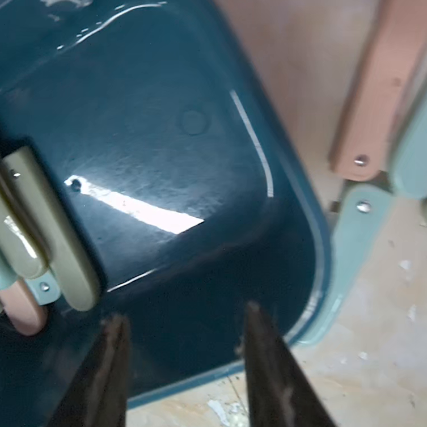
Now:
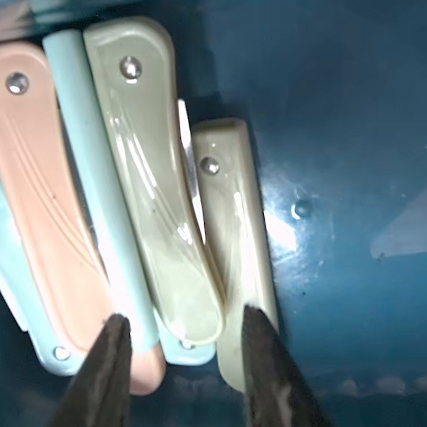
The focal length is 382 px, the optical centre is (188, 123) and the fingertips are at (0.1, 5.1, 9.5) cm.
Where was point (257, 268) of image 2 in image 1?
[58, 227]
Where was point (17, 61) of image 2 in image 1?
out of view
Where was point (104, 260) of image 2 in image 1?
out of view
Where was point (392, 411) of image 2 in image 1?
[173, 293]
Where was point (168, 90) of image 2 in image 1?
out of view
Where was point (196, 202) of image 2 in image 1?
[14, 197]
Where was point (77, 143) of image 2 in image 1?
out of view
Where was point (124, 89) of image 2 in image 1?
out of view
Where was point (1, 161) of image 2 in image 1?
out of view
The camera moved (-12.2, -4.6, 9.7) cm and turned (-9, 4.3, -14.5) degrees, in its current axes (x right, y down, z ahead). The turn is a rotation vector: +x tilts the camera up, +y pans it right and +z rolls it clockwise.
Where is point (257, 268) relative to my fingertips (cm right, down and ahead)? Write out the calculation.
Same point in image 1: (58, 227)
Lens distortion: small
Without the rotation = (58, 227) rotated by (9, -4.3, 14.5) degrees = (14, 128)
Disparity in x = 14 − 257 = -243 px
Pixels from centre = 14 − 188 = -174 px
Depth = (focal length × move right − pixels from centre × move ahead) / disparity = (382 × (-12.2) − (-174) × 9.7) / (-243) = (-4660.4 − (-1687.8)) / (-243) = -2972.6 / (-243) = 12.2 cm
Right of the camera ≈ 2.2 cm
Down from the camera ≈ 4.3 cm
Offset = (right, down, depth) − fingertips = (2.2, 4.3, 12.2) − (0.1, 5.1, 9.5) = (2.1, -0.8, 2.7) cm
Is that point where the fingertips would close? no
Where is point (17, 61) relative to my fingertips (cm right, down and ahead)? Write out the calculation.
Same point in image 1: out of view, so can't triangulate
Depth ≈ 10.0 cm
Right of the camera = (x − centre x) × depth / focal length = (17 − 188) × 10.0 / 382 = -4.5 cm
Down from the camera = (y − centre y) × depth / focal length = (61 − 123) × 10.0 / 382 = -1.6 cm
Offset = (right, down, depth) − fingertips = (-4.5, -1.6, 10.0) − (0.1, 5.1, 9.5) = (-4.6, -6.7, 0.5) cm
Is that point where the fingertips would close? no
